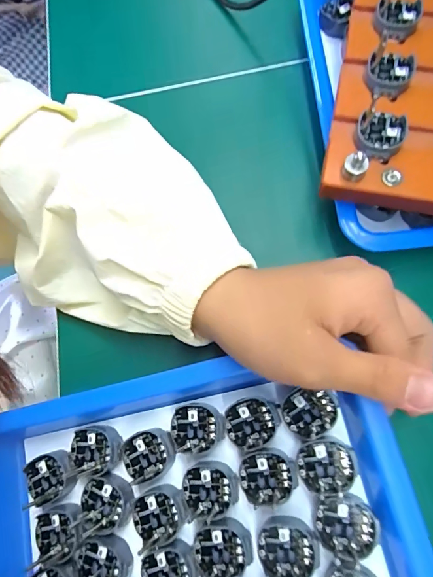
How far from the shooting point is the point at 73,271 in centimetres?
22.6

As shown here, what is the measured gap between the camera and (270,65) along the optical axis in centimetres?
28.5

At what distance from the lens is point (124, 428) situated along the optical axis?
22.1cm

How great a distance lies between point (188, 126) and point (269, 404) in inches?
8.77

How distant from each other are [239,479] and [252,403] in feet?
0.125

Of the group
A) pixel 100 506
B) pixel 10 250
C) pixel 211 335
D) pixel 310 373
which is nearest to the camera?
pixel 310 373

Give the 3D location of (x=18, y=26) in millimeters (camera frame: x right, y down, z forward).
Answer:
(-263, -348, 509)

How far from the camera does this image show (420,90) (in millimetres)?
213

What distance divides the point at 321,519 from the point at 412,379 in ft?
0.278

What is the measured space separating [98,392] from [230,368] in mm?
72

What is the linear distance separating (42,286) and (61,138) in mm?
87

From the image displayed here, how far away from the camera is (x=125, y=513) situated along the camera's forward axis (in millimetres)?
202

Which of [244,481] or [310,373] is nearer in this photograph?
[310,373]

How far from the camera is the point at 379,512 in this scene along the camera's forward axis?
0.605 ft

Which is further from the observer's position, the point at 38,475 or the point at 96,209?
the point at 38,475

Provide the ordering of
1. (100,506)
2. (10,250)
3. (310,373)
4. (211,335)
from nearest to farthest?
(310,373) → (211,335) → (100,506) → (10,250)

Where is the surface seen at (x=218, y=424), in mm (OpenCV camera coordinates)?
(1, 73, 204)

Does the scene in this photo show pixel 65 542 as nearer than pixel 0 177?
Yes

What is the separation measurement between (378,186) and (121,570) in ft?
0.782

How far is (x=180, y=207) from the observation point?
0.213 meters

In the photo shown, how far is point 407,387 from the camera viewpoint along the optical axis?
0.155m

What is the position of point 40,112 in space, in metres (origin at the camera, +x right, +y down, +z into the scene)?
(-0.102, -0.102, 0.223)

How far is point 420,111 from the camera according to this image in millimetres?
210
